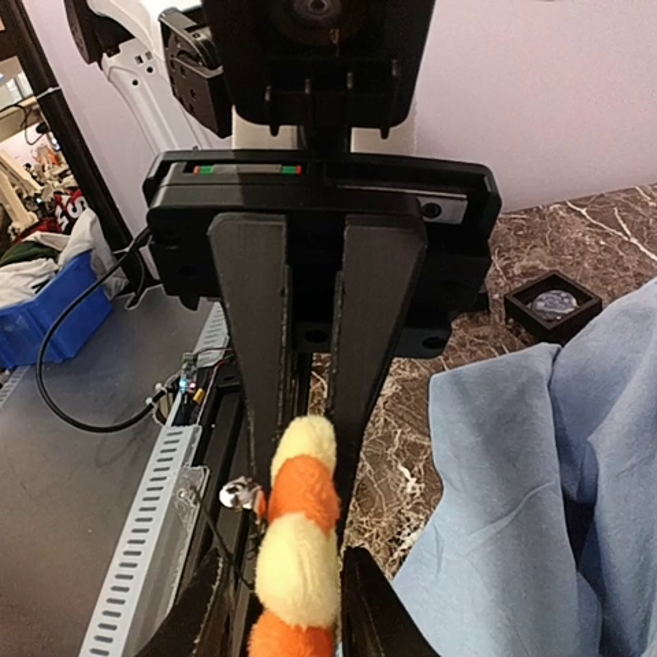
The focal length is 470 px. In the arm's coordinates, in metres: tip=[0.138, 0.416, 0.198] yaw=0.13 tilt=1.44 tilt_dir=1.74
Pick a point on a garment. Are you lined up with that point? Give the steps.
Garment: pixel (616, 423)
Spot straight below the gripper: below the picture
Offset right in the picture: about 0.136 m
Offset up in the picture: about 0.079 m
Picture right, in the arm's axes = (cos(yaw), sin(yaw)) = (cos(0.13), sin(0.13)) = (0.992, 0.130)
Picture up, in the arm's axes = (-sin(yaw), cos(yaw)) = (-0.130, 0.992)
Move = offset right * picture right + offset up * picture up = 0.136 * (0.992, 0.130) + 0.079 * (-0.130, 0.992) = (0.125, 0.096) m
Target = tip + move = (0.138, 0.416) + (0.125, 0.096) = (0.263, 0.512) m
Length of the move = sqrt(0.125^2 + 0.096^2) = 0.158 m
Lined up (within 0.02 m)? 0.158 >= 0.02, so no
